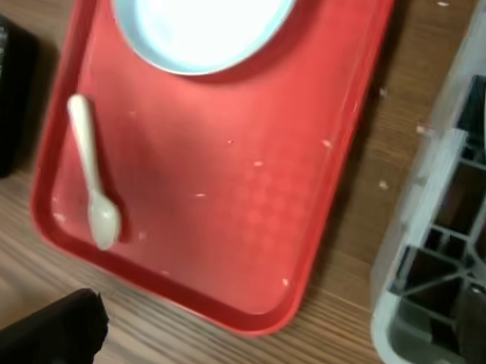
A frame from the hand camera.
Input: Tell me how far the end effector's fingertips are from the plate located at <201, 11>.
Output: 313 millimetres
